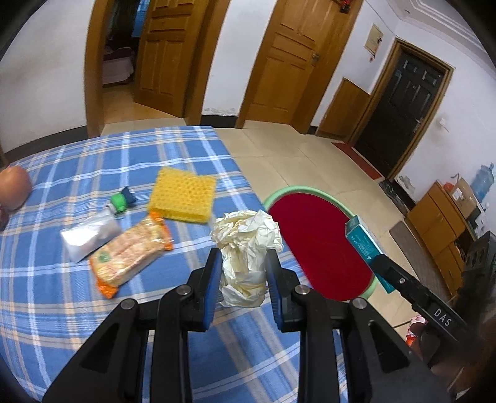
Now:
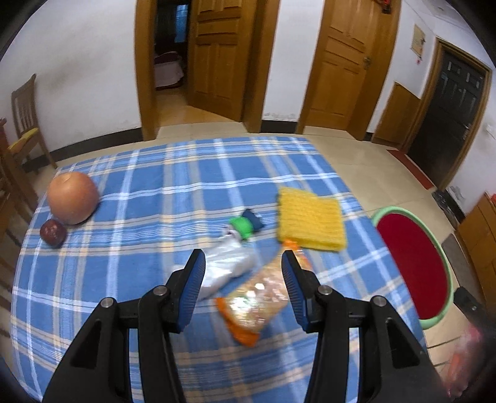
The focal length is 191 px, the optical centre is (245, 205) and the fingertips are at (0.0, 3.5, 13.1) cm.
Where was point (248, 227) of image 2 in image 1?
[122, 201]
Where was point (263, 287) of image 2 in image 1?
[118, 246]
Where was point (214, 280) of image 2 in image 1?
[85, 240]
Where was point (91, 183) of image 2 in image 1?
[26, 175]
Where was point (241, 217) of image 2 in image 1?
[119, 194]
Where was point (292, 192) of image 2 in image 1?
[170, 171]
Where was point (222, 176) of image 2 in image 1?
[120, 163]
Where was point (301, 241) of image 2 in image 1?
[165, 213]
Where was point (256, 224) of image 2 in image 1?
[129, 199]
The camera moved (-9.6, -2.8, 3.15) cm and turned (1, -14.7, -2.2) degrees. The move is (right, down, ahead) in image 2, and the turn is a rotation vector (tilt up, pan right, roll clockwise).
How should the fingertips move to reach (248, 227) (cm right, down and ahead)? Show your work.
Match in image 1: (122, 201)
Lens distortion: too large to triangulate
Depth: about 19.4 cm
Right of the camera = (x - centre x) * depth / focal length = (248 - 245) * 19.4 / 191 = 0.3 cm
Down from the camera = (y - centre y) * depth / focal length = (227 - 205) * 19.4 / 191 = 2.2 cm
Offset = (right, down, depth) - fingertips = (0.3, 2.2, 19.4) - (0.0, 3.5, 13.1) = (0.3, -1.3, 6.3) cm
Would the fingertips close on that exact spot? no
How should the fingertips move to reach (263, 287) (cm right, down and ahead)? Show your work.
Match in image 1: (118, 246)
Lens distortion: too large to triangulate
Depth: about 14.7 cm
Right of the camera: about 1.4 cm
Down from the camera: about 6.8 cm
Offset = (right, down, depth) - fingertips = (1.4, 6.8, 14.7) - (0.0, 3.5, 13.1) = (1.4, 3.3, 1.6) cm
Would the fingertips close on that exact spot? no
